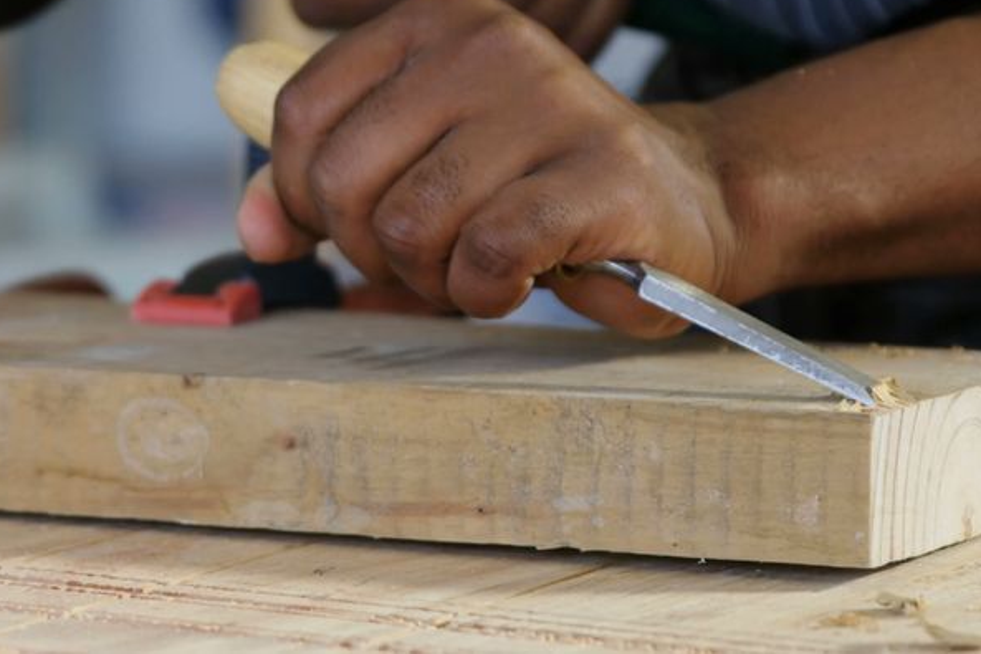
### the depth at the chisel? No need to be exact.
approximately 0.92 m

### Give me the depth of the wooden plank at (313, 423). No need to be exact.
approximately 0.92 m

